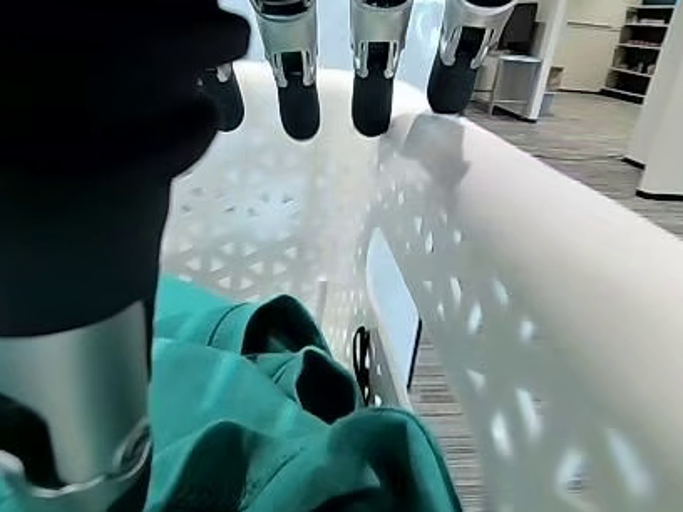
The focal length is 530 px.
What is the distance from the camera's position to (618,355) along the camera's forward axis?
8.2 cm

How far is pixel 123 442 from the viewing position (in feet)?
0.240

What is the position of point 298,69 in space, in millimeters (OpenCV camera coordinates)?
(-13, -54, 154)

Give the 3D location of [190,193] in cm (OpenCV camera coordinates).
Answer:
(-7.8, -3.2, 26.9)

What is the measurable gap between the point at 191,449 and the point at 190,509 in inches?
0.48

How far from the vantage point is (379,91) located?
16.0cm

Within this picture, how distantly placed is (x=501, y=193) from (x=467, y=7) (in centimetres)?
4.4

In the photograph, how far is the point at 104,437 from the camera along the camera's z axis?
0.070m

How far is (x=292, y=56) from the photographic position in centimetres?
15.2

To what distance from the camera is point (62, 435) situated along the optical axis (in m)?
0.067

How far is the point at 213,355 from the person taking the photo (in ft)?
0.545

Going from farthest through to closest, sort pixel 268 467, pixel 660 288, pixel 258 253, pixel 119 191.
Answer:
pixel 258 253
pixel 268 467
pixel 660 288
pixel 119 191

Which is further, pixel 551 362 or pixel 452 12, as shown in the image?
pixel 452 12

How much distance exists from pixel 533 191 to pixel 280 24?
0.081 metres

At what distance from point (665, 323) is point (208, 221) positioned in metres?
0.230

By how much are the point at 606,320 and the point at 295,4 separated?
10.5cm

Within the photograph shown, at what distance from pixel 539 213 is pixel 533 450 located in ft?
0.148

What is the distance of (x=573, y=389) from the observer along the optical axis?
0.285 feet

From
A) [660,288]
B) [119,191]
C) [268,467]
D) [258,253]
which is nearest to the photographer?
[119,191]

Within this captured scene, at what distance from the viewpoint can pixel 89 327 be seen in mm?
61

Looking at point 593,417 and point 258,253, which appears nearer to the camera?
point 593,417

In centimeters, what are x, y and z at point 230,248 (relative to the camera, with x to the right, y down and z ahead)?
(-6.0, -0.4, 27.9)

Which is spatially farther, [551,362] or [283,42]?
[283,42]
